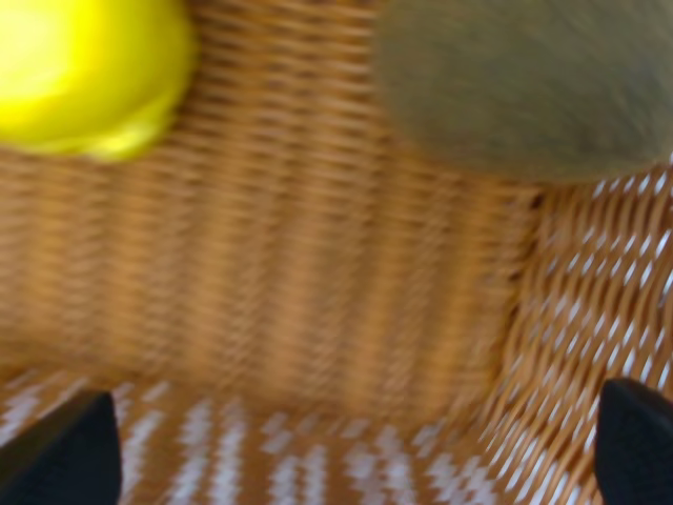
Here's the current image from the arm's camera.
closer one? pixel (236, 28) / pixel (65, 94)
Pixel (65, 94).

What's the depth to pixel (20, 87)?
15 cm.

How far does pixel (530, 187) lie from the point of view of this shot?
23 cm.

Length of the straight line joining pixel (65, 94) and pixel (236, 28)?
8 cm.

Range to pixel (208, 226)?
22 cm.

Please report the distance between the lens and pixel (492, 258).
23 cm.

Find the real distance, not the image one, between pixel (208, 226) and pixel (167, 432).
7 cm.

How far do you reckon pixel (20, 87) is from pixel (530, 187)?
16 cm.

